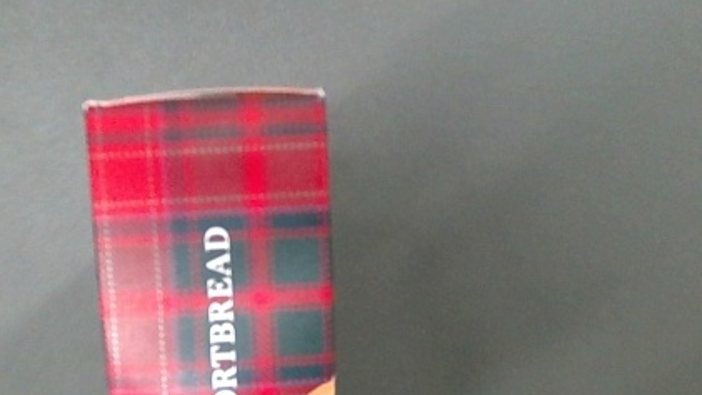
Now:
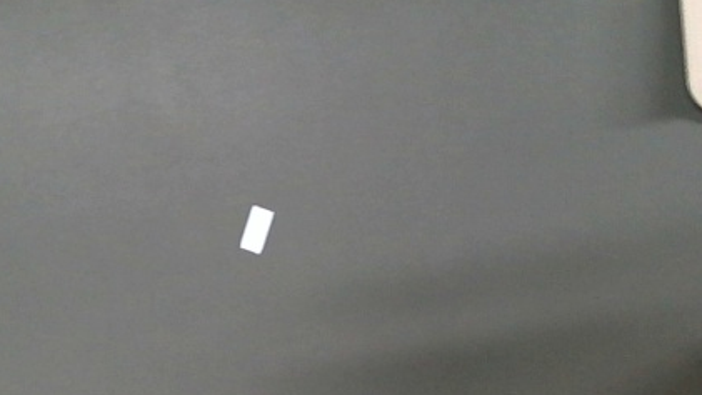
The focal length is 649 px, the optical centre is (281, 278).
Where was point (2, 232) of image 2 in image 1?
out of view
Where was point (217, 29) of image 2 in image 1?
[15, 123]
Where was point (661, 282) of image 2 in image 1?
out of view
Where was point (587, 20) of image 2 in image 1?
out of view
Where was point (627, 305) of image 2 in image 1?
out of view
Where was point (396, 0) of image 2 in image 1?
out of view
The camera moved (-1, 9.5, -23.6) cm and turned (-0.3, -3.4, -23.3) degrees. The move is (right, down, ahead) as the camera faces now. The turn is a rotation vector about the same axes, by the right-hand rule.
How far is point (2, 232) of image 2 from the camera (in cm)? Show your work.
In image 1: out of view, so can't triangulate
Depth ≈ 55.0 cm
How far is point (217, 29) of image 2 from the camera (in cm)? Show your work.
In image 1: (15, 123)
Lens distortion: small
Corrected for the turn = (15, 123) rotated by (0.3, 3.4, 23.3) degrees = (139, 39)
Disparity in x = 139 − 217 = -78 px
Pixels from centre = 139 − 281 = -142 px
Depth = (focal length × move right − pixels from centre × move ahead) ÷ disparity = (649 × (-1) − (-142) × (-23.6)) ÷ (-78) = (-649 − 3351.2) ÷ (-78) = -4000.2 ÷ (-78) = 51.3 cm
